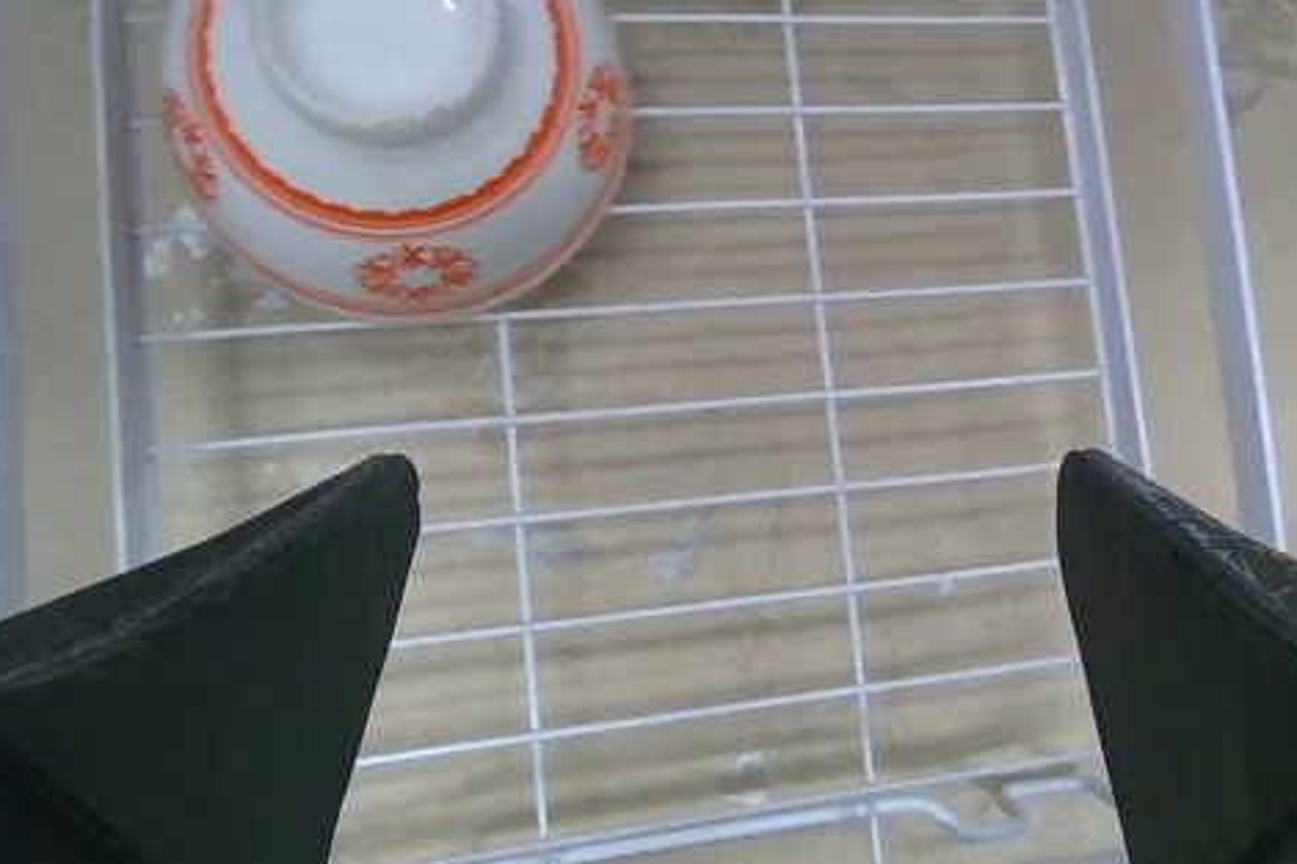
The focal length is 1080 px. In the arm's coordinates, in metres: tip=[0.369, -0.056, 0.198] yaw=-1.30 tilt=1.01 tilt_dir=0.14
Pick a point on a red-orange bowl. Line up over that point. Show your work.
Red-orange bowl: at (395, 95)
Going straight down, the gripper lands at: (635, 475)
Offset right in the image ≈ -0.058 m
Offset up in the image ≈ 0.075 m
Image right, in the arm's axes = (cos(yaw), sin(yaw)) = (cos(-1.30), sin(-1.30)) = (0.267, -0.964)
Image up, in the arm's axes = (-sin(yaw), cos(yaw)) = (0.964, 0.267)
Move = offset right × image right + offset up × image up = -0.058 × (0.267, -0.964) + 0.075 × (0.964, 0.267) = (0.057, 0.076) m
Goal = tip + move = (0.369, -0.056) + (0.057, 0.076) = (0.426, 0.020) m
Distance to move = √(0.057² + 0.076²) = 0.095 m
Lined up before moving (within 0.02 m)? 0.095 ≥ 0.02, so no
